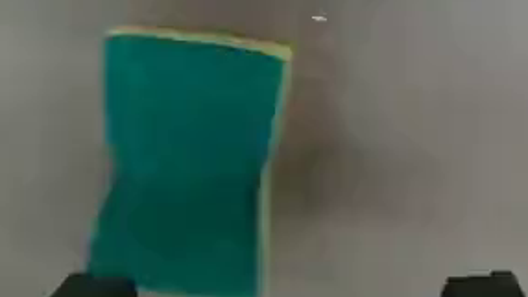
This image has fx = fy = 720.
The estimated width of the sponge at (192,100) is 2.3 inches.
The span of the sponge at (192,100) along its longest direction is 4.0 inches.
